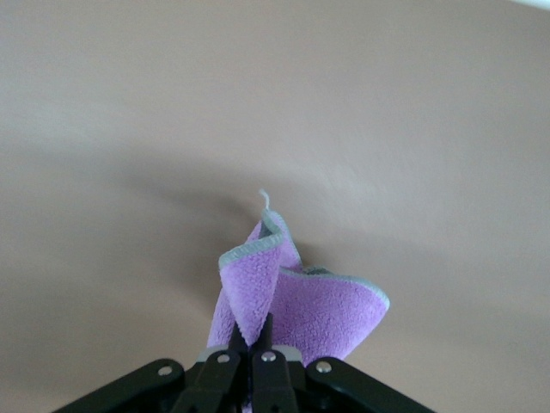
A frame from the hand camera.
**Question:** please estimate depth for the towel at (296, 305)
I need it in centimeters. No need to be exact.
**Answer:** From where the picture was taken, the towel at (296, 305) is about 18 centimetres away.

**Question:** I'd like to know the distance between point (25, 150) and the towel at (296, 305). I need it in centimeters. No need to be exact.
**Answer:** The 3D distance between point (25, 150) and the towel at (296, 305) comes to 35 centimetres.

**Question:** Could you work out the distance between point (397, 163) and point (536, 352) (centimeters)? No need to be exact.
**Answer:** The distance of point (397, 163) from point (536, 352) is about 26 centimetres.

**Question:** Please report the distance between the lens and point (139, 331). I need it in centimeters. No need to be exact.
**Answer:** The photo places point (139, 331) at a depth of 37 centimetres.

